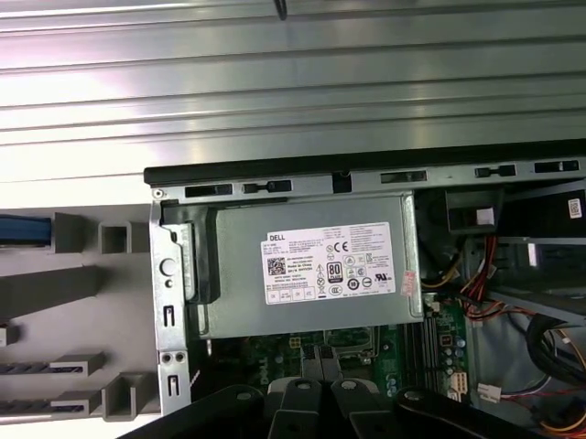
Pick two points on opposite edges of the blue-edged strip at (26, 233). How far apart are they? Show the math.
Actual size ≈ 2.4 cm
Endpoints: (26, 217), (26, 245)
Size in the image = 245 - 217 = 28 px
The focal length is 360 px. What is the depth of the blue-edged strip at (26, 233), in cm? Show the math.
Distance from the camera = focal length · actual size / size in the image = 360 · 2.4 / 28 = 30.9 cm
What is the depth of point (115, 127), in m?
0.374
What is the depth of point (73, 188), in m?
0.371
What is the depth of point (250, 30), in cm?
38.0
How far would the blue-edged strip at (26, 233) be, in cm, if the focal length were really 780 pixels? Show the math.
Distance from the camera = focal length · actual size / size in the image = 780 · 2.4 / 28 = 66.9 cm
